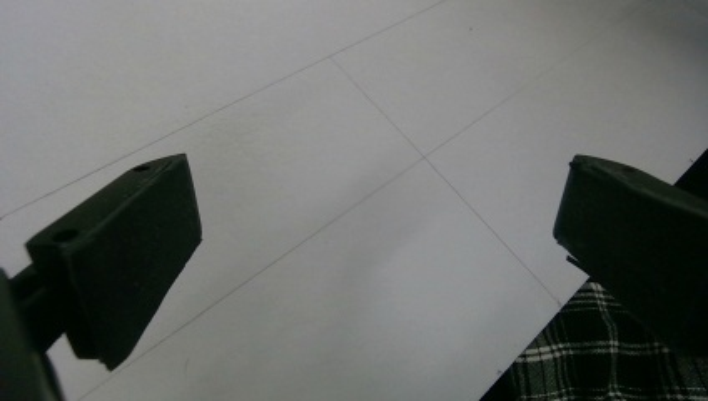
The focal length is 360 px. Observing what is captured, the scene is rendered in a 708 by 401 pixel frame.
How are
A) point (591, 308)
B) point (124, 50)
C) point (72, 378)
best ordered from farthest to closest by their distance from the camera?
1. point (124, 50)
2. point (591, 308)
3. point (72, 378)

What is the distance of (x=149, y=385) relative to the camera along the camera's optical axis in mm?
150

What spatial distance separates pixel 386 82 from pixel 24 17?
22.4 centimetres

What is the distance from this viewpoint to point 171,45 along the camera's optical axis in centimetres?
22.5

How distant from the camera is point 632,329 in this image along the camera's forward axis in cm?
18.5

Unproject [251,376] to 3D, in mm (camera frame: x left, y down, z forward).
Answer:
(45, 76, 157)

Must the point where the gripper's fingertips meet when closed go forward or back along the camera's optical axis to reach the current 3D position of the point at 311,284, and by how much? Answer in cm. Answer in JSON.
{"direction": "forward", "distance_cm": 6.8}

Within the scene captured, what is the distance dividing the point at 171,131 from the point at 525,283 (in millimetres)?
209

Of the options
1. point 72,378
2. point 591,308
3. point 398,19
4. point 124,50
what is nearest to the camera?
point 72,378

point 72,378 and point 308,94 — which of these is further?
point 308,94

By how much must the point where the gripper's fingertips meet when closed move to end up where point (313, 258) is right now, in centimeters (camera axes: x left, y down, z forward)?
(2.5, 3.3, 7.4)

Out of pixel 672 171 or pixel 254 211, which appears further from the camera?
pixel 672 171

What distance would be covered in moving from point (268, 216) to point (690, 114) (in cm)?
30.1

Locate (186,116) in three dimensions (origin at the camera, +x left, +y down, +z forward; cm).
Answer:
(9.6, -4.8, 20.6)

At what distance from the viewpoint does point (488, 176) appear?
21.5cm

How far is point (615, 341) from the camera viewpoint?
18.2cm

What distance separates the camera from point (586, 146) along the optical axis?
233 mm

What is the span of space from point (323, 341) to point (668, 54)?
0.34 m

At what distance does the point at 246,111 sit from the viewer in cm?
21.2

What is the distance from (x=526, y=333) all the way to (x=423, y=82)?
0.16 metres

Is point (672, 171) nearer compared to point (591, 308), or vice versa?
point (591, 308)

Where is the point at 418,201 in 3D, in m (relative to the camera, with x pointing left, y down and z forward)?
(-0.036, 0.000, 0.202)

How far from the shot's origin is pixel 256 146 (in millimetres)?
204

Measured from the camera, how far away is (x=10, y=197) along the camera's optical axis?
17.5cm

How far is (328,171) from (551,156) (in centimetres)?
14.1

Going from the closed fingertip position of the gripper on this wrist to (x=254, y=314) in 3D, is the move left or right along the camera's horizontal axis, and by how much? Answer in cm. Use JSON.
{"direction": "left", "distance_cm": 5.1}

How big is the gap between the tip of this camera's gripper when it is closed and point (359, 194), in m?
0.09
